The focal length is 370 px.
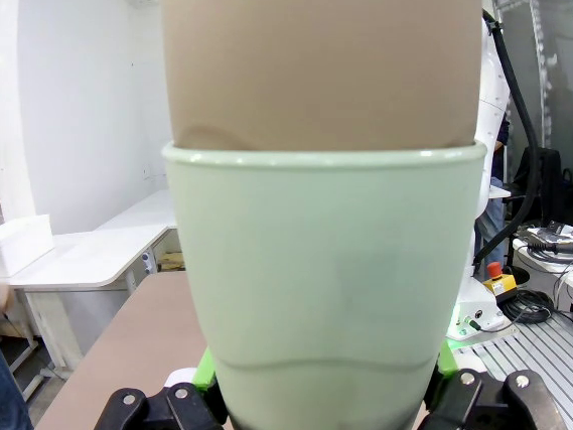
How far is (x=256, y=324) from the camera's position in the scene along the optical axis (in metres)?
0.074

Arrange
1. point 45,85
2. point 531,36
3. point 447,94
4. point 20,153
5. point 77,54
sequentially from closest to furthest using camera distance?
1. point 447,94
2. point 20,153
3. point 45,85
4. point 77,54
5. point 531,36

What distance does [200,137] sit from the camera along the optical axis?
6.8cm

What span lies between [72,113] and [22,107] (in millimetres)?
517

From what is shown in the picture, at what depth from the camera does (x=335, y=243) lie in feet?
0.210

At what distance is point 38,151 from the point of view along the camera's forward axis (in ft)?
5.422

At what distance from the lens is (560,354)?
1.988ft

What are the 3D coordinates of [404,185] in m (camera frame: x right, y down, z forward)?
(0.020, -0.005, 0.061)

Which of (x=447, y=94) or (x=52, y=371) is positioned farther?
(x=52, y=371)

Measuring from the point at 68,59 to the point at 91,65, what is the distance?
0.320m

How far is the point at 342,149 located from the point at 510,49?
431.5 centimetres

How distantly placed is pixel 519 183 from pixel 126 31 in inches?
143.56

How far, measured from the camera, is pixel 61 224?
1.843 meters

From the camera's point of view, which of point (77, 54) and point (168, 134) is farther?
point (168, 134)

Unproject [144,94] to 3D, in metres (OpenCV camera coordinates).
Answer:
(-1.343, -1.148, 3.157)

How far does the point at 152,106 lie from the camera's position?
3201 millimetres

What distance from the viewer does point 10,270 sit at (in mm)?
1033

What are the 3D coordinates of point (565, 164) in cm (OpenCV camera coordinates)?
(255.6, -47.8, 263.9)

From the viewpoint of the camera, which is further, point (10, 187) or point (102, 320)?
point (102, 320)

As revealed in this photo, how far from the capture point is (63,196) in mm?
1892

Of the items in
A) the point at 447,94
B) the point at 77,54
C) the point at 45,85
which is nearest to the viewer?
the point at 447,94

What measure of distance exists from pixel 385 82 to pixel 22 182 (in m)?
2.051

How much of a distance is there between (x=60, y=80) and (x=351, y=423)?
2.439 metres
